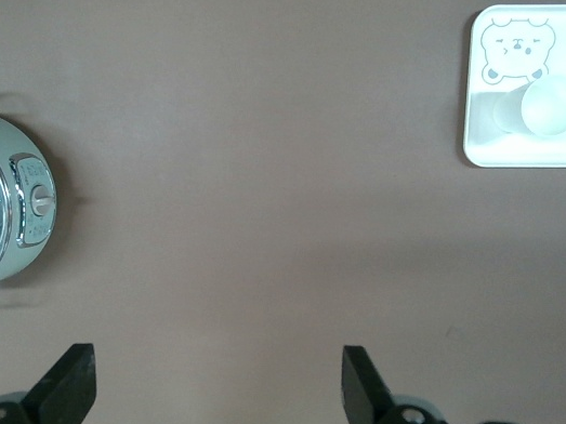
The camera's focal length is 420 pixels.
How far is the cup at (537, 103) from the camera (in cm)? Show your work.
True size: about 7.2 cm
Endpoints: (528, 83), (552, 135)
Size in the image = sqrt((552 - 528)^2 + (135 - 83)^2) = 57 px
Distance from the camera = focal length * true size / size in the image = 420 * 7.2 / 57 = 53.1 cm
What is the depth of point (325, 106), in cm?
60.2
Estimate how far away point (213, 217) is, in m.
0.628
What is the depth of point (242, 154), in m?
0.614
